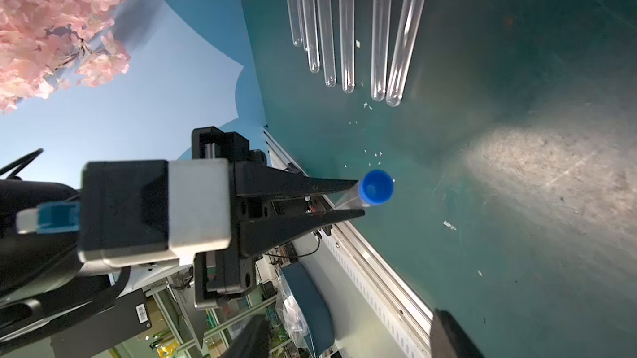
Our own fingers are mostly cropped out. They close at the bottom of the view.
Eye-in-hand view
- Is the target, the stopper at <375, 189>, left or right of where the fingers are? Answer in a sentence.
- To center on the stopper at <375, 189>, the arm must translate right.
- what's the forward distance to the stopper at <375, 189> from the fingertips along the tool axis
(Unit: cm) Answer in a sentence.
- The forward offset of the stopper at <375, 189> from the gripper's fingertips along the tool axis is 9.1 centimetres.
